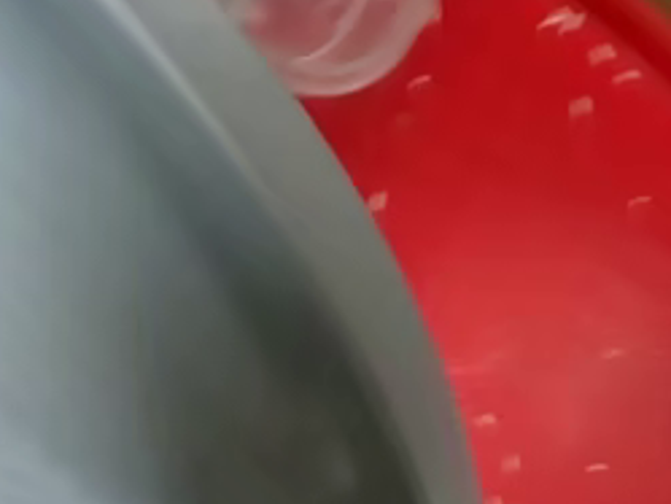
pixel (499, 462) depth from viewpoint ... 0.337 m
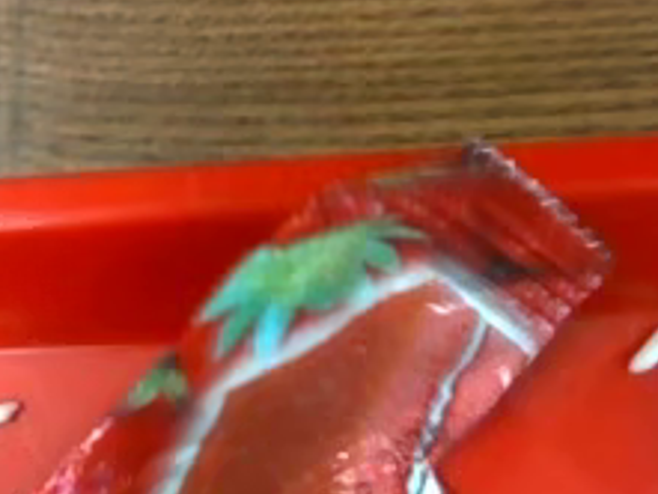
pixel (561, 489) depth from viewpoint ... 0.101 m
